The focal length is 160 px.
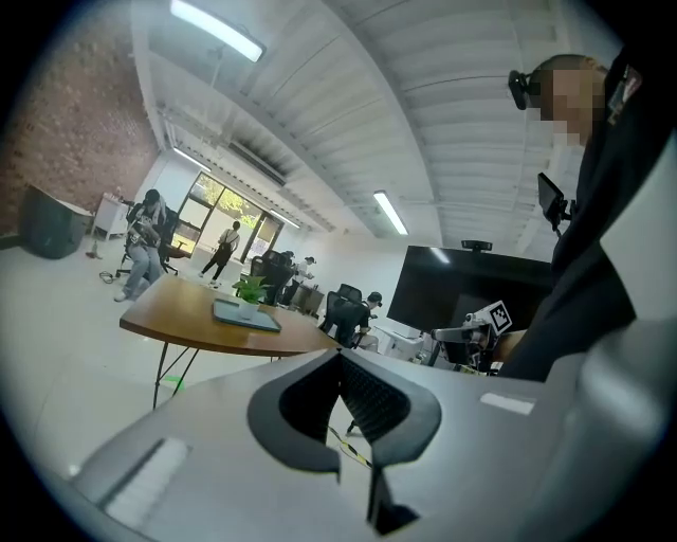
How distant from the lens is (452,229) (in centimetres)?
268.4

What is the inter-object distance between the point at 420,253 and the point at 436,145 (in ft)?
4.266

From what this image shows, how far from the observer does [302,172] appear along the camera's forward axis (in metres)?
2.960

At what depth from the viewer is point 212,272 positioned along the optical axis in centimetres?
348.5

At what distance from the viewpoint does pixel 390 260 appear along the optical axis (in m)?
3.792

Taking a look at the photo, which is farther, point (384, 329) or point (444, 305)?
point (384, 329)

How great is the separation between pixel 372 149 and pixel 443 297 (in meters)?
2.024

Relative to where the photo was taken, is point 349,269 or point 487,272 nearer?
point 487,272

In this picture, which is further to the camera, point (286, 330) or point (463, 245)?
point (463, 245)

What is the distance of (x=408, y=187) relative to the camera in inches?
89.34

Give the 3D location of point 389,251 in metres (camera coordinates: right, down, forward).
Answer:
(1.282, -0.447, 3.890)

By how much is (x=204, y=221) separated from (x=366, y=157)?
5.030 metres

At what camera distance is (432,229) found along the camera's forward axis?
302.3cm

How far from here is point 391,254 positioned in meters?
3.834

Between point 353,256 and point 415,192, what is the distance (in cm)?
250.0

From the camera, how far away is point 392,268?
12.100 feet

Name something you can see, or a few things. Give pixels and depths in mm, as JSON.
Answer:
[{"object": "flower", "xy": [251, 289], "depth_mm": 708}]

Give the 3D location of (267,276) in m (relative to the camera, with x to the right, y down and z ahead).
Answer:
(-0.898, 0.096, 1.903)
